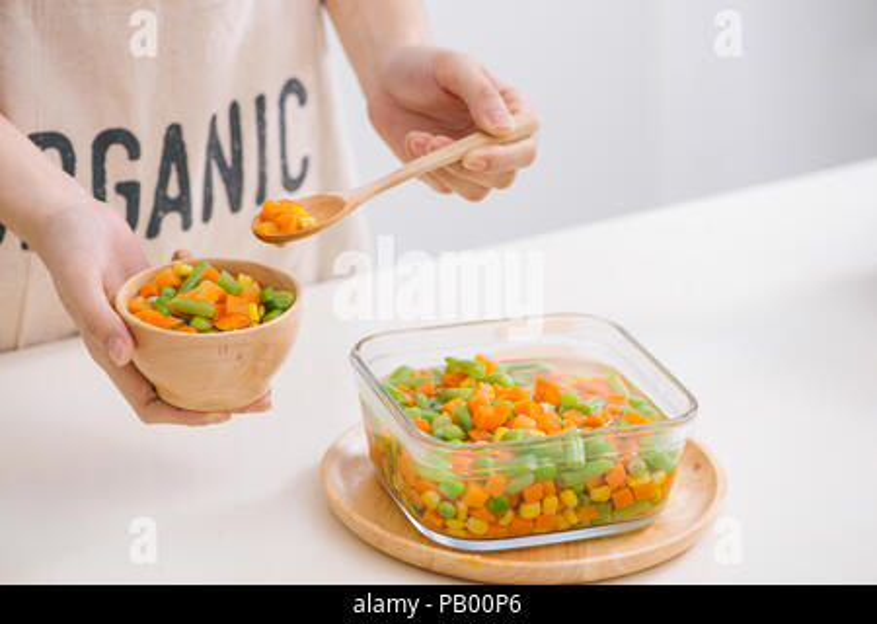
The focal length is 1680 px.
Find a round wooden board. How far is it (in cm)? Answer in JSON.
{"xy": [521, 562], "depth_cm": 93.6}
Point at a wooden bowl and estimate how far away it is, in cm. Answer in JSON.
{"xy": [213, 353], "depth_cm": 95.8}
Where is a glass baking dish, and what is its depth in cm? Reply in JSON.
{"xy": [523, 461], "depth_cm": 92.8}
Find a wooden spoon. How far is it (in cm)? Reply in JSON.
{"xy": [402, 174], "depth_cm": 110.2}
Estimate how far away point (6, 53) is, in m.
1.171
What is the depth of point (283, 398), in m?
1.147
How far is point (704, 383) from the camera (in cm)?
116.6
